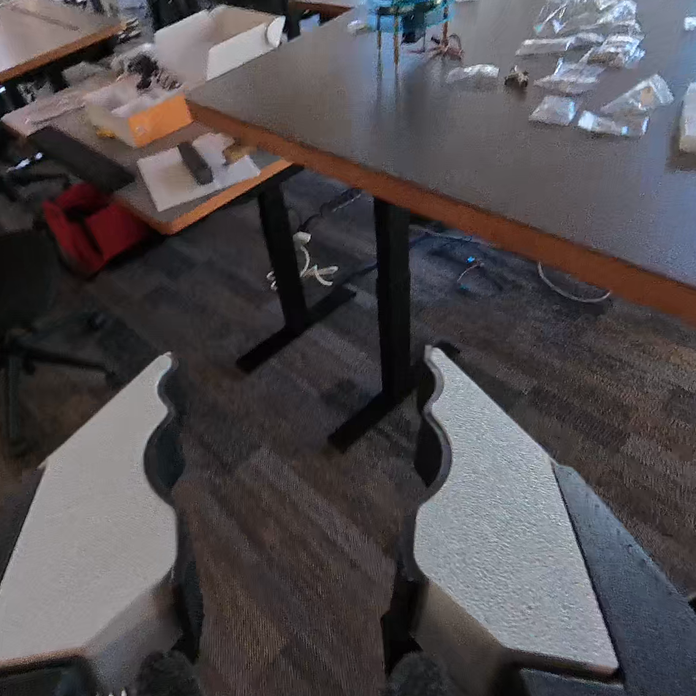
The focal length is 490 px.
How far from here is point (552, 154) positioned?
548mm

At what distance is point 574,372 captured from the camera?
1.676 m

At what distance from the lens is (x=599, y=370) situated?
1.673m

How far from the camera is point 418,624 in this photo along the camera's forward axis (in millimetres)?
70

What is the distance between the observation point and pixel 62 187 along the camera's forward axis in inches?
113.11

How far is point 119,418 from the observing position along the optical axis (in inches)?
3.87

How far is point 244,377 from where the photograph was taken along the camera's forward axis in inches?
70.21

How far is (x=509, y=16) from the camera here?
825 millimetres

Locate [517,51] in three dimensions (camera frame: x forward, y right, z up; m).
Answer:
(0.732, 0.220, 0.387)

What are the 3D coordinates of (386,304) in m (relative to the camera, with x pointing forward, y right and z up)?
(1.328, 0.091, 0.100)

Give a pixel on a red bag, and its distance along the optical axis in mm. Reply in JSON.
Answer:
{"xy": [92, 222], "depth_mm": 2181}

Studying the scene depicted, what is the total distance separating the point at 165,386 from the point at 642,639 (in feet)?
0.322
